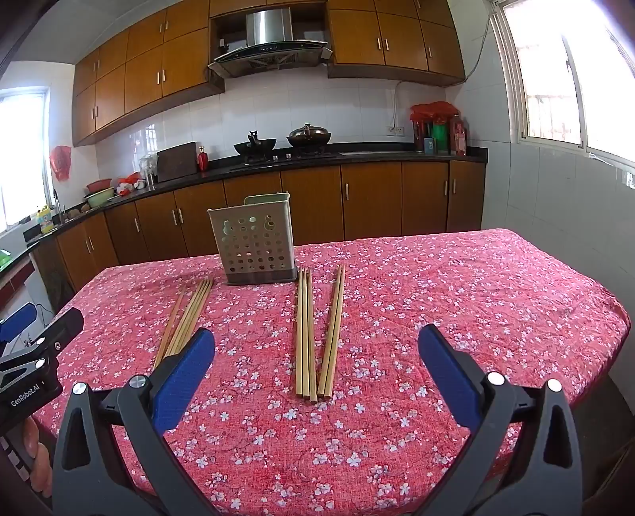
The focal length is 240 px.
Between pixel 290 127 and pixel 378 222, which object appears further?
pixel 290 127

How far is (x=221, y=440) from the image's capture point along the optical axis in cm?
16.1

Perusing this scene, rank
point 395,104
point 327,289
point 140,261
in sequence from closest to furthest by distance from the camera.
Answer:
point 327,289 < point 140,261 < point 395,104

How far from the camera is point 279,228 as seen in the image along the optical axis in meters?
0.369

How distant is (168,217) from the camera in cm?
145.3

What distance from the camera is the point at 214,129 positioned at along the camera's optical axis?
172.1cm

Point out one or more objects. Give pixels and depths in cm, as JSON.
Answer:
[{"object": "red floral cloth", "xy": [457, 298], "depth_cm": 31.7}, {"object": "pale green perforated utensil holder", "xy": [254, 247], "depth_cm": 38.2}]

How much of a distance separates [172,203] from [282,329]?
1520 mm

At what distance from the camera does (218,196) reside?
1.431 m

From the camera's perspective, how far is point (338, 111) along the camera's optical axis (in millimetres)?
1738

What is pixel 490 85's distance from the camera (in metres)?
1.086

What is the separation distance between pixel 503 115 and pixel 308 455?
1.954 metres

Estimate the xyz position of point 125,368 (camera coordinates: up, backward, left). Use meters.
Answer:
(-0.145, -0.223, 0.250)

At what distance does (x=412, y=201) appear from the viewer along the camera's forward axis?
1532mm

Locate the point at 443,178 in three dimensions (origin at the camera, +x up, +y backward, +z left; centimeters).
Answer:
(54.6, -146.6, -87.8)

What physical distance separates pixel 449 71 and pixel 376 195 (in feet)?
4.180

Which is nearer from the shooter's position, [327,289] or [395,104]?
[327,289]

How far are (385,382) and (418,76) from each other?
2.158m
